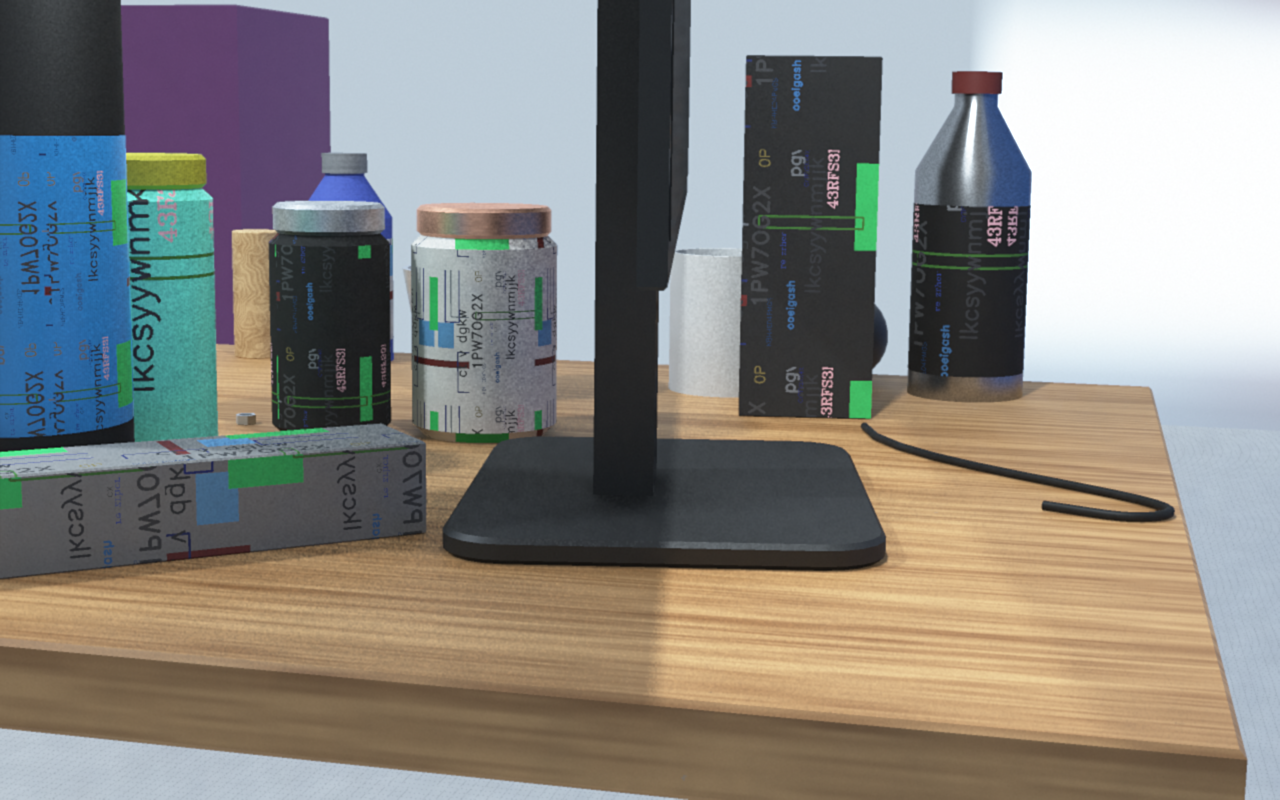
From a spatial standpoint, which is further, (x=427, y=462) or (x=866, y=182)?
(x=866, y=182)

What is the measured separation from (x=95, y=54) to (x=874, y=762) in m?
0.410

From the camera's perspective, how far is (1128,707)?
510 mm

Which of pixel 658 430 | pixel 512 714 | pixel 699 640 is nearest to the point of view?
pixel 512 714

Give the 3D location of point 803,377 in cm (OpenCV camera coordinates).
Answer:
(9.1, -1.3, 99.6)

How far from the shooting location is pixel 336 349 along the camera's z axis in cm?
89.8

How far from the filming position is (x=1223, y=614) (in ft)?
10.535

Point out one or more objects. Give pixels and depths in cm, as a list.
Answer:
- box [809,235]: 98.4 cm
- jar [484,321]: 89.5 cm

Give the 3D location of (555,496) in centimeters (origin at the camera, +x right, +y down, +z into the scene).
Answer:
(-3.5, 4.0, 73.7)

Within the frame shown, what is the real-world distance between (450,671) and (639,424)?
0.221 m

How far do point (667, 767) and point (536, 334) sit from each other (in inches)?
16.65

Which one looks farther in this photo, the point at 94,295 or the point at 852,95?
the point at 852,95

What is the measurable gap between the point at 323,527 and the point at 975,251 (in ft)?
1.642

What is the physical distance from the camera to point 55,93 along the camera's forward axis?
678mm

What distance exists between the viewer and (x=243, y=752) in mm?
548

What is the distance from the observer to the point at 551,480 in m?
0.769

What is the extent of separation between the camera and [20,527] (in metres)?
0.633

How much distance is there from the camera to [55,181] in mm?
682
